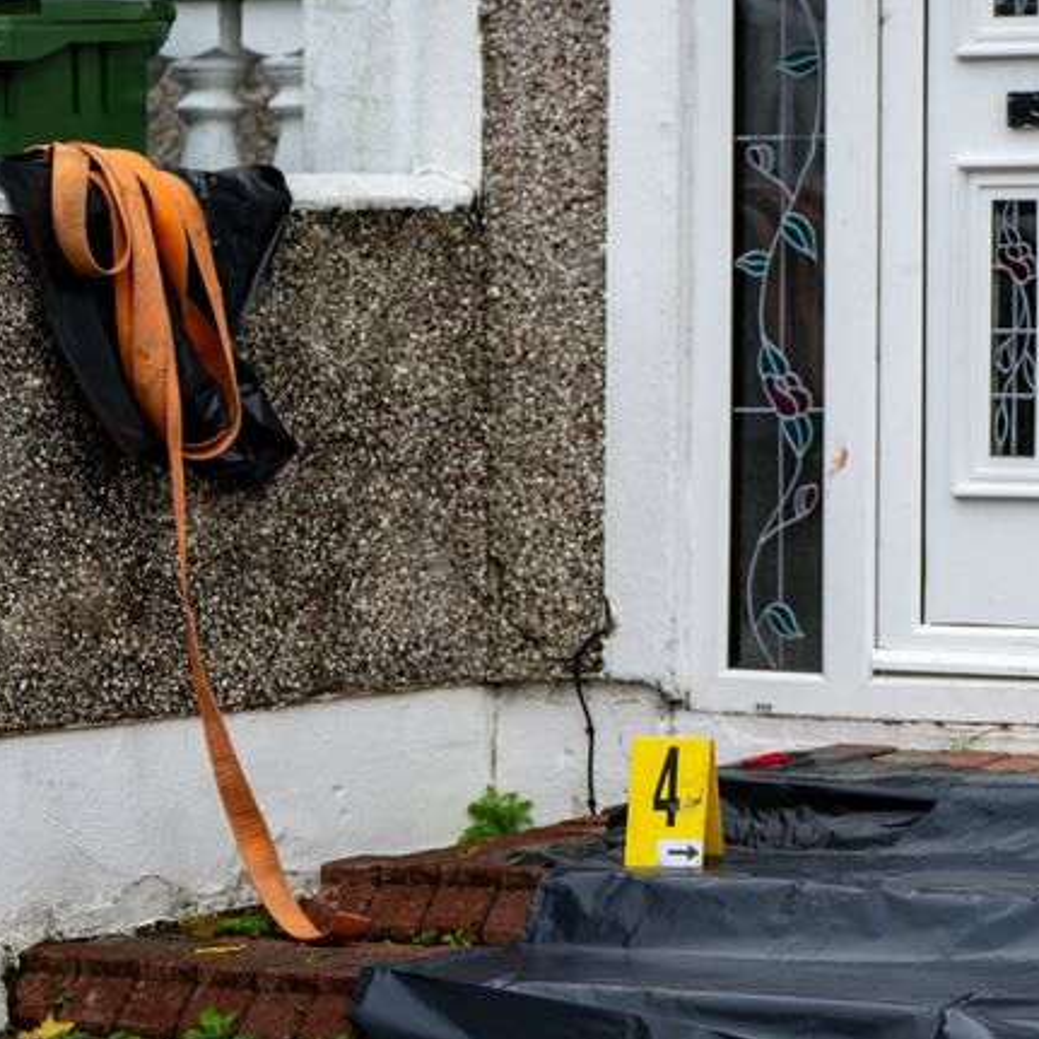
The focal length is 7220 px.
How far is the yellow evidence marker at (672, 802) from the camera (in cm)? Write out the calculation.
Opposite edges: (672, 734), (672, 870)
Real size parallel to the image plane ≈ 19.6 cm
Size in pixels = 870 − 734 = 136 px
Depth = focal length × real size ÷ size in pixels = 7220 × 19.6 ÷ 136 = 1040.5 cm
